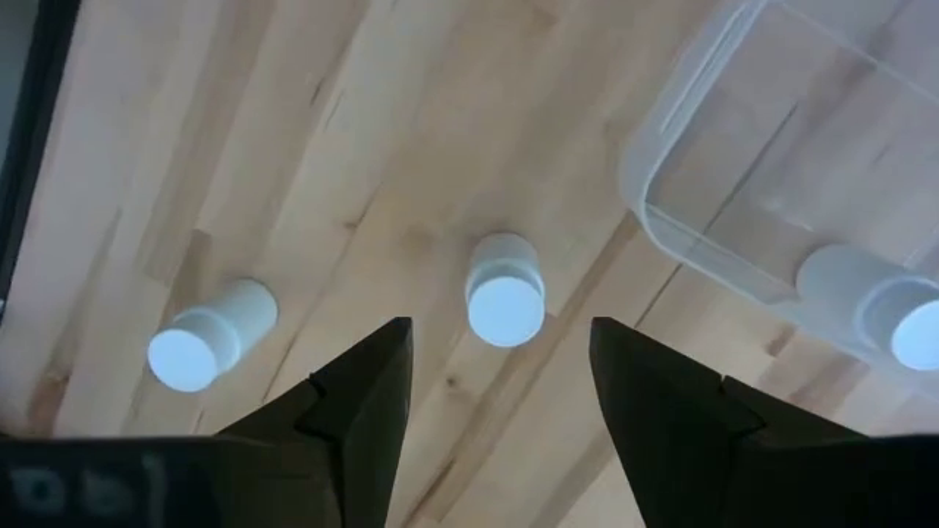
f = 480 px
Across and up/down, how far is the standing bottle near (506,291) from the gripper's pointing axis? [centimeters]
0.8 right and 3.3 down
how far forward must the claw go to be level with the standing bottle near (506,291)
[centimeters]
10.5
